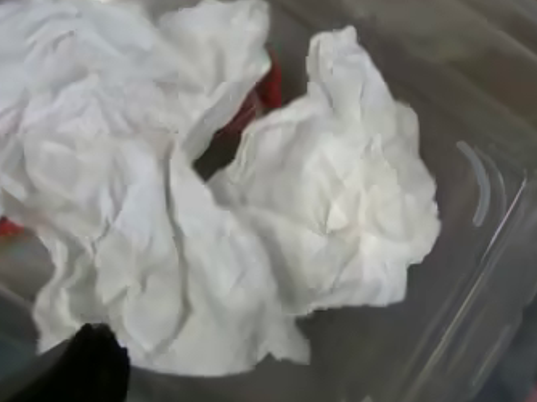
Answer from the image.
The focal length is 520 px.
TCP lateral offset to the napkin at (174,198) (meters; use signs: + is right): -0.06
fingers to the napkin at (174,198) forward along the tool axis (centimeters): 10
